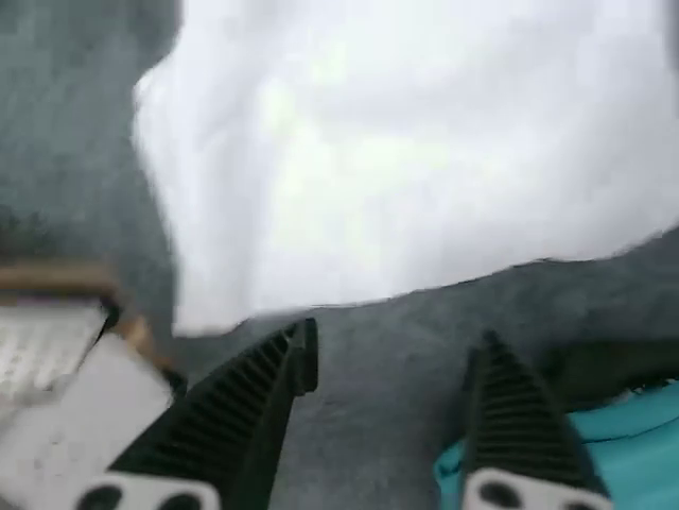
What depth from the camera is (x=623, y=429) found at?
218 millimetres

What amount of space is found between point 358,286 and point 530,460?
0.487ft

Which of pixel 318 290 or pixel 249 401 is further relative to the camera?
pixel 318 290

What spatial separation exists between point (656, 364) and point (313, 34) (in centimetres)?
21.6

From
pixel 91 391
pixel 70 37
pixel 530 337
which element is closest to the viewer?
pixel 70 37

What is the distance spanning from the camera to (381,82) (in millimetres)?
188

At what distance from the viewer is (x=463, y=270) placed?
224 mm

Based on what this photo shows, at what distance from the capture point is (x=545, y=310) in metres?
0.234

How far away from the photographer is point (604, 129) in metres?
0.196

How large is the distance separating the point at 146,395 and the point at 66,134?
0.121m

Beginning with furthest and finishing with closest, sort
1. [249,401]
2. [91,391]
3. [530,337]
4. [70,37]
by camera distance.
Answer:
[530,337], [91,391], [70,37], [249,401]

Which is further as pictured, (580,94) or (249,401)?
(580,94)

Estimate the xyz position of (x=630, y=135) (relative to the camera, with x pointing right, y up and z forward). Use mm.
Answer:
(116, 49, 198)

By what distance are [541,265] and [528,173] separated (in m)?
0.045

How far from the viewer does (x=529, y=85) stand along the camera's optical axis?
0.619 ft

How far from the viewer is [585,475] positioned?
0.260 ft

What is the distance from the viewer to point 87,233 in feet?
0.705

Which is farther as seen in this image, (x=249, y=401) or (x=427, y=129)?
(x=427, y=129)

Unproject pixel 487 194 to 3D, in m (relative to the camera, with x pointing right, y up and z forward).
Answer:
(0.060, 0.026, 0.208)

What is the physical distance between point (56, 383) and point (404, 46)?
0.210m

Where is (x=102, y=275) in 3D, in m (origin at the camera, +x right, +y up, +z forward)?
(-0.115, -0.009, 0.224)

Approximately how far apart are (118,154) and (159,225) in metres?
0.034

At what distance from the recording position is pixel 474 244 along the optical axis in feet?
0.717
